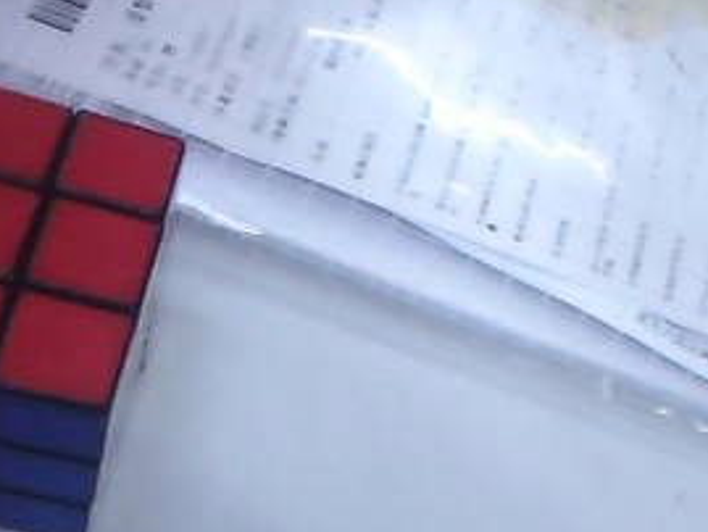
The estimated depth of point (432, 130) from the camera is 306 mm.
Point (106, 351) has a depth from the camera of 201 mm.
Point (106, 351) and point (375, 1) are 155 mm apart.
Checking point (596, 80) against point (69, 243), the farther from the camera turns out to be point (596, 80).
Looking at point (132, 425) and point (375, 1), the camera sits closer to point (132, 425).
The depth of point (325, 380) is 272 mm.
